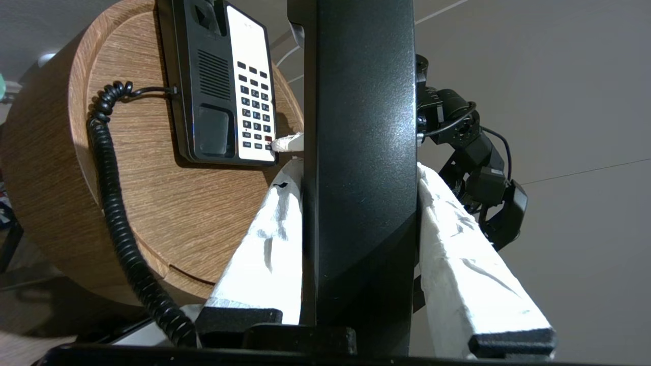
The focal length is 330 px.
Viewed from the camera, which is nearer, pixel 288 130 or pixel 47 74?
pixel 47 74

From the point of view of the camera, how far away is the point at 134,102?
0.341 metres

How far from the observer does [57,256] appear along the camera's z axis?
339 millimetres

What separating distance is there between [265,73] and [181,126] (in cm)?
16.6

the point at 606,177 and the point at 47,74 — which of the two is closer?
the point at 47,74

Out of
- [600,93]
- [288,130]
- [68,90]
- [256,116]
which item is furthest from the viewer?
[600,93]

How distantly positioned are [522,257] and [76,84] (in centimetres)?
100.3

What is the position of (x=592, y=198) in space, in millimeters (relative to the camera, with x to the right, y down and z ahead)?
(653, 16, 791)

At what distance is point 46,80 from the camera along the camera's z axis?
0.296 meters

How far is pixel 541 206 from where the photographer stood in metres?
0.845

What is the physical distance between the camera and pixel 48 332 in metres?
0.683

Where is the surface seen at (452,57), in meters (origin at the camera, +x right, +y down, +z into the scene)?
(0.348, -0.372, 0.892)

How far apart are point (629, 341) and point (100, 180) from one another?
1.141 metres

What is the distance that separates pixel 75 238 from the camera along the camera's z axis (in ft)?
1.009

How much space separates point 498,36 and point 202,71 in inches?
31.35

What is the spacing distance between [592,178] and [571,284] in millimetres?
278

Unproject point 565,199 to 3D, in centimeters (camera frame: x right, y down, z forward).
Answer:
(60.6, 1.8, 81.8)

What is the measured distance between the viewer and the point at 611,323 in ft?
2.659

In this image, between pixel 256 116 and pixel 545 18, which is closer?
pixel 256 116

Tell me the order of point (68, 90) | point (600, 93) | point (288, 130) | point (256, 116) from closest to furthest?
point (68, 90), point (256, 116), point (288, 130), point (600, 93)

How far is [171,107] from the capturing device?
1.240 feet

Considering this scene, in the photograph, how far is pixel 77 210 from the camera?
11.29 inches

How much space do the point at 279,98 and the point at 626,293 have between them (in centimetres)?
93.7
